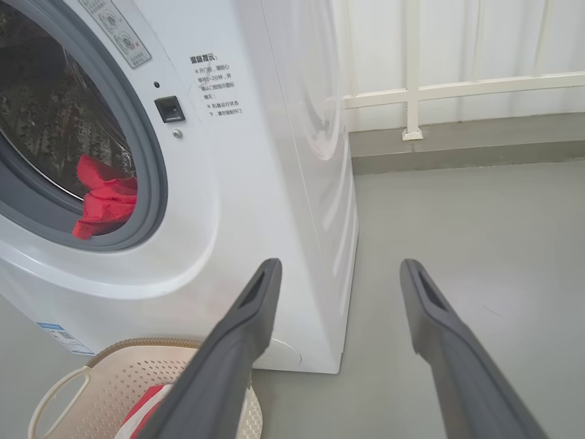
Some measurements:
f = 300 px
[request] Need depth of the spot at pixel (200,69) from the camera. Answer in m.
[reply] approx. 0.25 m
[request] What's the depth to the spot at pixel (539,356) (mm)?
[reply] approx. 441 mm
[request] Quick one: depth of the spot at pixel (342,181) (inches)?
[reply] approx. 23 in
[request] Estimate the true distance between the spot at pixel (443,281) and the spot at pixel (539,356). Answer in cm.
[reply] approx. 23 cm
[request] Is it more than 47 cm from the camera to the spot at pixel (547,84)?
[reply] yes
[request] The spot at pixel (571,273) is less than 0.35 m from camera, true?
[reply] no
